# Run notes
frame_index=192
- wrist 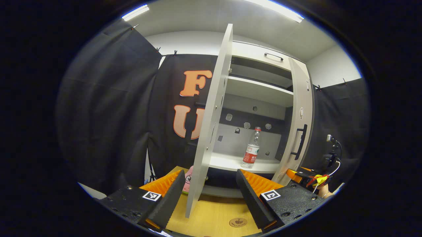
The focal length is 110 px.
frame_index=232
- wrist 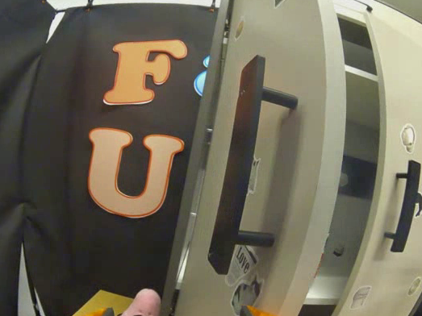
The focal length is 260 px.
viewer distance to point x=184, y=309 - 30.6 centimeters
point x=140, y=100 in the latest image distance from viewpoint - 83.0 centimeters
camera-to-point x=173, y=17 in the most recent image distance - 91.7 centimeters
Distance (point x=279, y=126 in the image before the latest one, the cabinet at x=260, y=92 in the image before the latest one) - 34.6 centimeters
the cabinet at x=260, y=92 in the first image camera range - 53.7 centimeters
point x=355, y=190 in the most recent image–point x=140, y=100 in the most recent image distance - 73.9 centimeters
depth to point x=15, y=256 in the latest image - 60.9 centimeters
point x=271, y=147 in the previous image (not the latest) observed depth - 66.3 centimeters
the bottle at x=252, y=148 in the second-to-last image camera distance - 42.7 centimeters
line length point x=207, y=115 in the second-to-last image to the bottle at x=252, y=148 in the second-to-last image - 34.5 centimeters
